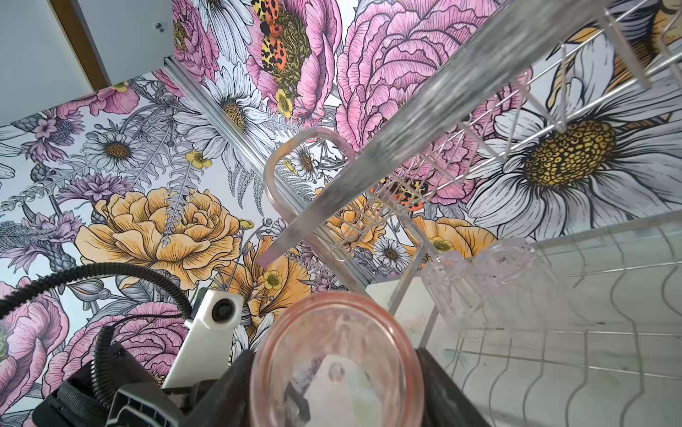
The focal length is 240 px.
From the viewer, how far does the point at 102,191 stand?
60.6cm

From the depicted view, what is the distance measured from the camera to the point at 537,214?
412mm

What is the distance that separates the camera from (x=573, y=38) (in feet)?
0.90

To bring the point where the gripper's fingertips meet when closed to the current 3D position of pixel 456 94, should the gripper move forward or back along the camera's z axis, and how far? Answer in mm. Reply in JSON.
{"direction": "back", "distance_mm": 29}

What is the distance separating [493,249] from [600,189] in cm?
21.5

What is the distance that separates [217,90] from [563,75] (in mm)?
815

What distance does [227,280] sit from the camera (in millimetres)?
687

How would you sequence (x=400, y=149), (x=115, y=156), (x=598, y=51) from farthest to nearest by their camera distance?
(x=115, y=156) > (x=598, y=51) > (x=400, y=149)

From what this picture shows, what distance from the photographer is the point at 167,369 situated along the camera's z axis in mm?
575

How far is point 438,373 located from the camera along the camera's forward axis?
7.8cm

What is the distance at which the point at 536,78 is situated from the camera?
0.31 meters

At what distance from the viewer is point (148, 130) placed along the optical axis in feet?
2.28

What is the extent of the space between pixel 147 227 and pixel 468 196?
77.6cm

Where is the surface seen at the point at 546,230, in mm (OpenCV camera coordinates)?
(375, 6, 419)

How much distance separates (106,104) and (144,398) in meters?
0.84

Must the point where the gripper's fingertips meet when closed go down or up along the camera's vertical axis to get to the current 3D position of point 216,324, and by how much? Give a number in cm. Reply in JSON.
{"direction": "down", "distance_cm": 3.4}

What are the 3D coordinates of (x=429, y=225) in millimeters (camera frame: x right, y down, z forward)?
(229, -2, 572)

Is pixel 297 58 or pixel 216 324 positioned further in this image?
pixel 297 58

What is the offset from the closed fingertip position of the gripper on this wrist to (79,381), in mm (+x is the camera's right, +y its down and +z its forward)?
(-210, 69, 103)

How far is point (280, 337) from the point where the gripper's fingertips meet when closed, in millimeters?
25

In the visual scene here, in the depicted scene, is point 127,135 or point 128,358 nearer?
point 128,358

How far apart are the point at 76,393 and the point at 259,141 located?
699 mm

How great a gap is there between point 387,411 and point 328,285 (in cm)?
77.1

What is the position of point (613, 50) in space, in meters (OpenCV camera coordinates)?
(0.309, -0.182, 0.265)

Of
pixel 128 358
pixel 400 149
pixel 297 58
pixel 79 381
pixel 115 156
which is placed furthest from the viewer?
pixel 115 156

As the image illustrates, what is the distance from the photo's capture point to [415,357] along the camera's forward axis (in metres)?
0.08
